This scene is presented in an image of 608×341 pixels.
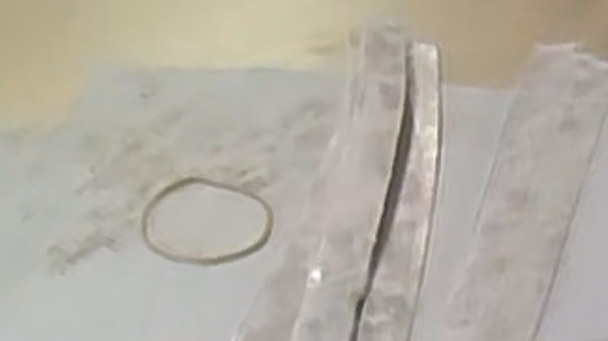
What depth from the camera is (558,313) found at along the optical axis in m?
0.443

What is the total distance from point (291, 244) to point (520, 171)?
0.095m

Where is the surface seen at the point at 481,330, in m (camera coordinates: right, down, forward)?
(0.063, 0.057, 0.432)

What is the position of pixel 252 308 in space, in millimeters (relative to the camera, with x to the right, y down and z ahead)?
(-19, 50, 441)

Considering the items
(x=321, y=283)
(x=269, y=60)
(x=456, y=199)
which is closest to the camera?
(x=321, y=283)

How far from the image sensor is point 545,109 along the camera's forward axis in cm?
50.5

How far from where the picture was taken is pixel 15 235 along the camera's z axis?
0.476 metres

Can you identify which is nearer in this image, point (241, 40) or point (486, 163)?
point (486, 163)

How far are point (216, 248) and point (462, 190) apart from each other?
99 millimetres

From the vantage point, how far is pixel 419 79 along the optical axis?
525 millimetres

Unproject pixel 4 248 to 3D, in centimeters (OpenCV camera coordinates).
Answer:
(-11.8, 3.1, 47.1)

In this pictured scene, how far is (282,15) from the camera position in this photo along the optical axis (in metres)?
0.570

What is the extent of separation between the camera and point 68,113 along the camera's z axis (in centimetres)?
52.2

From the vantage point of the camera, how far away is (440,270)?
45.2 centimetres

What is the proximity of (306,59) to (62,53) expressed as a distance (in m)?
0.111

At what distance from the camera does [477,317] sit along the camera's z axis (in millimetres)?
434

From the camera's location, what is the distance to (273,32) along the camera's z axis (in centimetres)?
56.1

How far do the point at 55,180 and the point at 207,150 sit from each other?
0.064m

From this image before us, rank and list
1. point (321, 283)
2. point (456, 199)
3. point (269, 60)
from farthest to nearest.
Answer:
point (269, 60) > point (456, 199) > point (321, 283)

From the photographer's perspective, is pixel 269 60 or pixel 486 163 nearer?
pixel 486 163

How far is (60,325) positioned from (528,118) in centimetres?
20.5

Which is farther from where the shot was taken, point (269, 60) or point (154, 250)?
point (269, 60)

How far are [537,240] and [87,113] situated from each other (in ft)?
0.647
